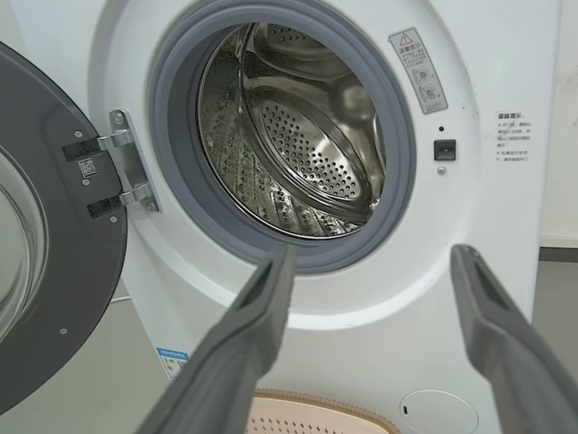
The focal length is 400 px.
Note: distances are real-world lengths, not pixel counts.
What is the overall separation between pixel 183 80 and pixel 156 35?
0.06 meters

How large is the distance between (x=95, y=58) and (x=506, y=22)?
18.22 inches

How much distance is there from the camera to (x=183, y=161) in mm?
576

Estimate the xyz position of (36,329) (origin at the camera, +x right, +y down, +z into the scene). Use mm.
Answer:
(-301, 137, 528)

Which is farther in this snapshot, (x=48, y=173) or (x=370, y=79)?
(x=48, y=173)

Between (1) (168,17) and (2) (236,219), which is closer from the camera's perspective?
(1) (168,17)

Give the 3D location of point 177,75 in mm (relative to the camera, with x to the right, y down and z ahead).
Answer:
(-130, -167, 511)

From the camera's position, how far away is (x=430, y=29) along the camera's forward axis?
0.35 meters

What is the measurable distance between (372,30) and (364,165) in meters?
0.48

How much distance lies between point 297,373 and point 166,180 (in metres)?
0.35

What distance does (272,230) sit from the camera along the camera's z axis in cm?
62.2

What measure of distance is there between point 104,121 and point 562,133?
0.89 metres

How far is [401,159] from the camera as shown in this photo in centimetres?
42.0

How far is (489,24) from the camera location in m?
0.32

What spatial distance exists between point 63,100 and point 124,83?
0.07m

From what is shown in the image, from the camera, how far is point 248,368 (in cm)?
8.3

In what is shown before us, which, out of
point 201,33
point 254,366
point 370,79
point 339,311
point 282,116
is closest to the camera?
point 254,366

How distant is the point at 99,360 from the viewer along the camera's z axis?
101.6 centimetres

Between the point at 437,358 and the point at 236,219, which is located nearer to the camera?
the point at 437,358

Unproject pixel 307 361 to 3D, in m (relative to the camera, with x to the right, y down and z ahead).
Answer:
(0.027, 0.219, 0.599)

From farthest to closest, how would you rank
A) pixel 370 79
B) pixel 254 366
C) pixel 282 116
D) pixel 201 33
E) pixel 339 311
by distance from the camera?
pixel 282 116
pixel 339 311
pixel 201 33
pixel 370 79
pixel 254 366

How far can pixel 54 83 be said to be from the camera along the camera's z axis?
510 mm

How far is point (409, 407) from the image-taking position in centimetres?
56.0
